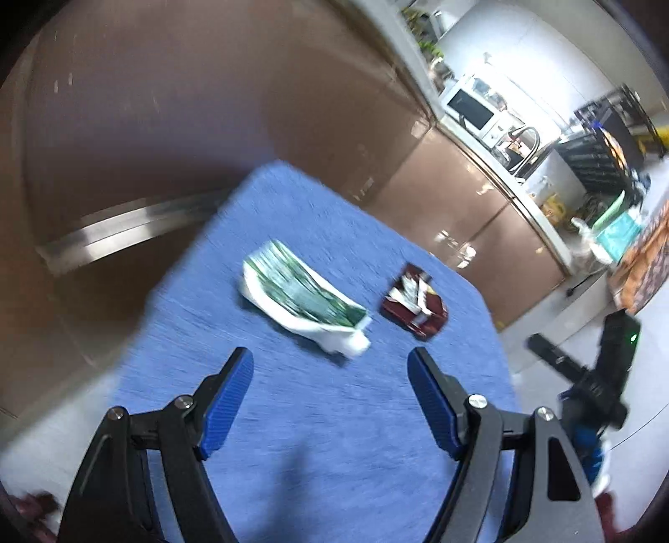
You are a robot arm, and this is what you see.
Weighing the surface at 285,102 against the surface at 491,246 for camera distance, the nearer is the surface at 285,102.
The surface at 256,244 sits 10.6 inches from the camera.
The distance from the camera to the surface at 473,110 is 43.3 inches.
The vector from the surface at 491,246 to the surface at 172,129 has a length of 44.7 inches.
